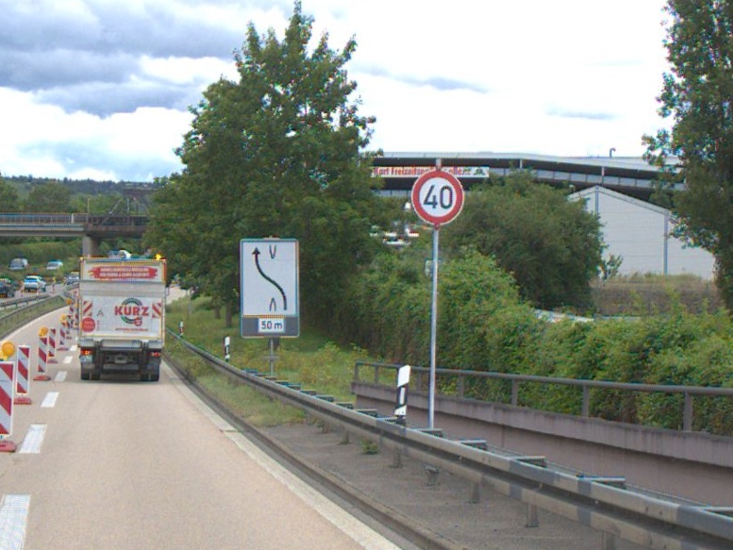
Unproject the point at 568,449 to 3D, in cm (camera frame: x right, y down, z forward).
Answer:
(201, 167, 1536)

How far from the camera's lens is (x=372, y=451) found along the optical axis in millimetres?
20880

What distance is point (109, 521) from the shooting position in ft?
46.3

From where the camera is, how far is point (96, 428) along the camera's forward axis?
27383 mm

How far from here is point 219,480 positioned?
18691 mm

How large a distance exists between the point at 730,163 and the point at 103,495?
53.0 m

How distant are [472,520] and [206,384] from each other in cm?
2864

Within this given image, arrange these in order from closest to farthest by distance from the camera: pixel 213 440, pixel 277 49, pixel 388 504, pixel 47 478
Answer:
pixel 388 504 → pixel 47 478 → pixel 213 440 → pixel 277 49

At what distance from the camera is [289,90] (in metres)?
58.7

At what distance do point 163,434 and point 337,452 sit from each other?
5.73 metres

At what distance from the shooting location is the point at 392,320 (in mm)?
52157

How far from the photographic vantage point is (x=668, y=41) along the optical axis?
222 ft

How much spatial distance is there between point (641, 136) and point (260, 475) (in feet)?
166

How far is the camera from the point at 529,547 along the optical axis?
1185 centimetres

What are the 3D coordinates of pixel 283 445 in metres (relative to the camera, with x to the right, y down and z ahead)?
(-1.28, 2.50, 23.23)

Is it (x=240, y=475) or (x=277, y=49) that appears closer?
(x=240, y=475)

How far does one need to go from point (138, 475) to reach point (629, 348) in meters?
8.43

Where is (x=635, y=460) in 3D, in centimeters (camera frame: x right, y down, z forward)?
(234, 155, 1347)

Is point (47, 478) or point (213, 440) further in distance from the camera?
point (213, 440)

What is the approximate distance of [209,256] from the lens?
199ft

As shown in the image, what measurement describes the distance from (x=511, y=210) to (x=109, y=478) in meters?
50.6

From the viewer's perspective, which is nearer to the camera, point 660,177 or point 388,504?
point 388,504

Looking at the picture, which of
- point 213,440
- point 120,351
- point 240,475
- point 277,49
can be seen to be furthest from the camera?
point 277,49
